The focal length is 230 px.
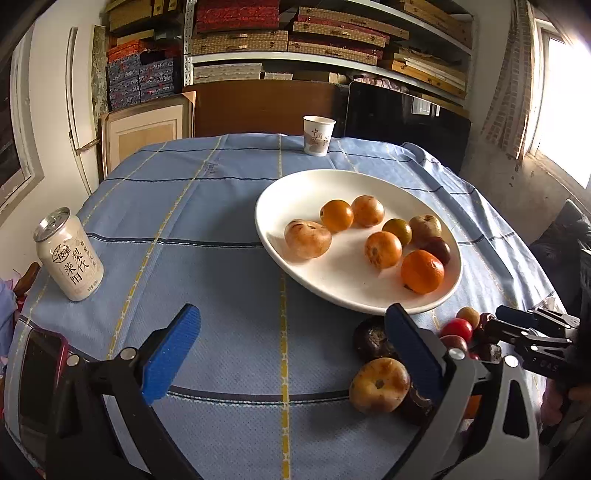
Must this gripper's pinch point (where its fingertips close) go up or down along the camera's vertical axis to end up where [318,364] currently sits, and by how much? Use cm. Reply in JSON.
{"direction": "down", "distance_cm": 6.1}

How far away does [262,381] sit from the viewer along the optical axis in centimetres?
14.8

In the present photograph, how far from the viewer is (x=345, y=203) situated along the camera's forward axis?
259mm

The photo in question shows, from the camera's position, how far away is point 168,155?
45.4 centimetres

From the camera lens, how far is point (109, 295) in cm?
18.2

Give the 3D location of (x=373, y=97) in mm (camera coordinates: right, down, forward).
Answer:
(456, -822, 1026)

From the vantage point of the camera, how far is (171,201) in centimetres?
31.3

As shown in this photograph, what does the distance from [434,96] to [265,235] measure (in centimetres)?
169.2

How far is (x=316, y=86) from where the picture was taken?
3.450 feet

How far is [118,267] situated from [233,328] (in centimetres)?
16.4

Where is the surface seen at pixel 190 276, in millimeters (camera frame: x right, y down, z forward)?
(-105, 33, 216)

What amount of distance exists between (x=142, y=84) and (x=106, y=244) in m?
1.39

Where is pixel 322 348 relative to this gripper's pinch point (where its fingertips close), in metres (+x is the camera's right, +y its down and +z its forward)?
(0.025, 0.052, 0.042)

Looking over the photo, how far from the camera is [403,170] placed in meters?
0.49

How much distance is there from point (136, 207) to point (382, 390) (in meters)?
0.39

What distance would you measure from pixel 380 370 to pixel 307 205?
0.746ft

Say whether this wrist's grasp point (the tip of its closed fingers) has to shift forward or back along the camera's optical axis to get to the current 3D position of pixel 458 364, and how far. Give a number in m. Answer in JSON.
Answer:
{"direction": "back", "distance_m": 0.076}

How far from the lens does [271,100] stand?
3.548 feet

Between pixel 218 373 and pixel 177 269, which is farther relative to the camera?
pixel 177 269

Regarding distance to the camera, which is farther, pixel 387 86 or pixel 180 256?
pixel 387 86

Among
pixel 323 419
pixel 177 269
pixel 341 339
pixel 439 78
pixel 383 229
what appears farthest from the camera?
pixel 439 78

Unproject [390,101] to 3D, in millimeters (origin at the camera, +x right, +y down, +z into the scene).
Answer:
(570, -821, 1038)

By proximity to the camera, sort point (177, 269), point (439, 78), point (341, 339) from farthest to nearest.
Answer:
point (439, 78), point (177, 269), point (341, 339)

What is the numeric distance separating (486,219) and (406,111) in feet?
3.51

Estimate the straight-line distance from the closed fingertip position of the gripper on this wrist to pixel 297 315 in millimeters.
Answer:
71

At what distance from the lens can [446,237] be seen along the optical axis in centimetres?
25.3

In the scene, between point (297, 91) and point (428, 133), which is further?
point (428, 133)
